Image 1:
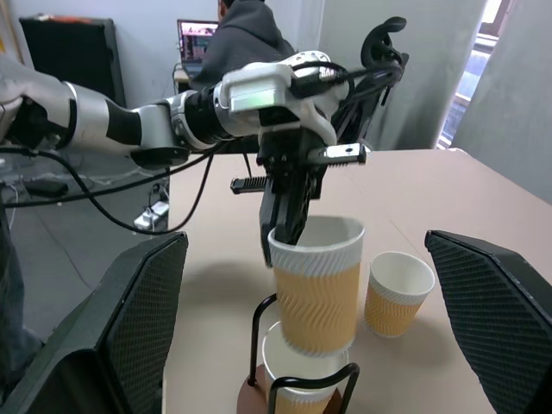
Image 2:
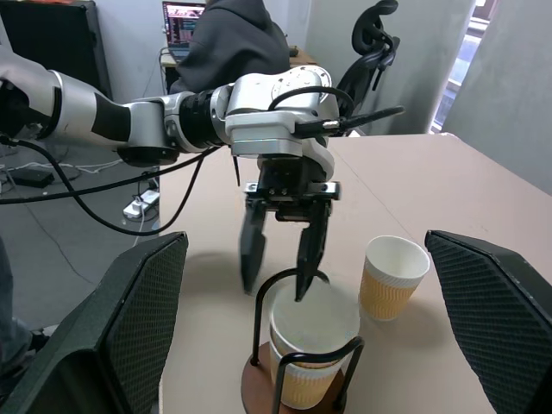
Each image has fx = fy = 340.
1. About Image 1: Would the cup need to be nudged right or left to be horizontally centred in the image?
left
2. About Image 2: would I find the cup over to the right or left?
right
